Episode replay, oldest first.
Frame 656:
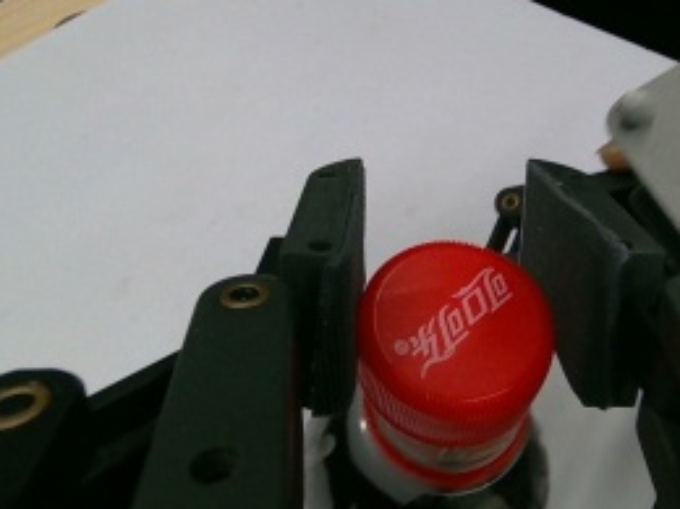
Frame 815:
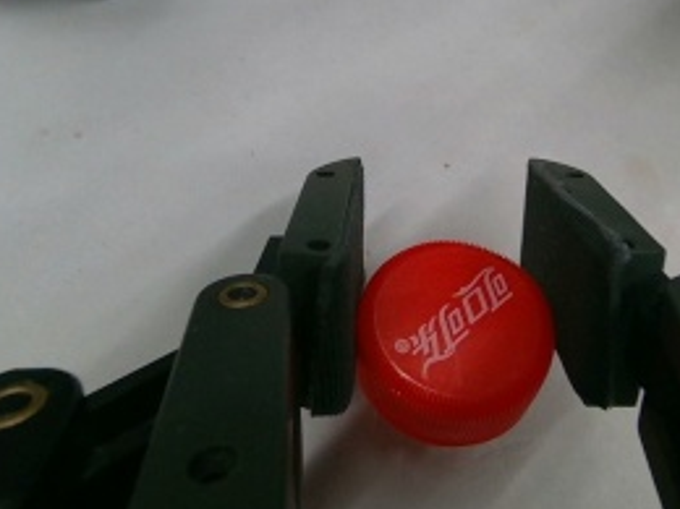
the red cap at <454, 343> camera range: 8 centimetres
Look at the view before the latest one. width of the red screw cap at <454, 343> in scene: 3 centimetres
